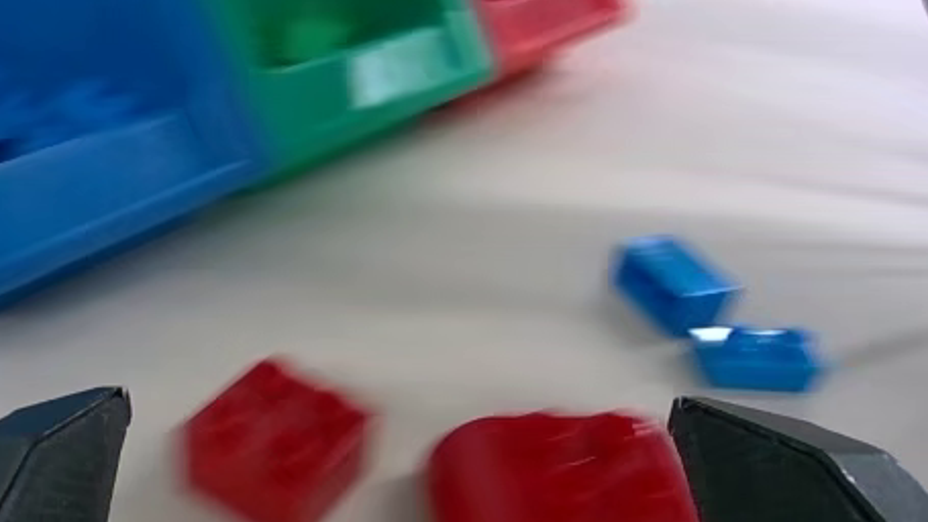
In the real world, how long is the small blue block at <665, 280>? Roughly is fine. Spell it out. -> thirty-six millimetres
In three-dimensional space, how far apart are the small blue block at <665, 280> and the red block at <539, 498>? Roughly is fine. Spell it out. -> one hundred nine millimetres
